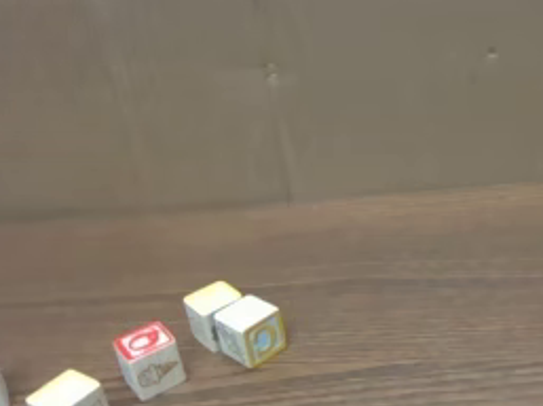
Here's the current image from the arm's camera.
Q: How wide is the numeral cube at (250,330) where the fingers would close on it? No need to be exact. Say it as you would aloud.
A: four centimetres
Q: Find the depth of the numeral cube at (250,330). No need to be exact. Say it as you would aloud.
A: forty-one centimetres
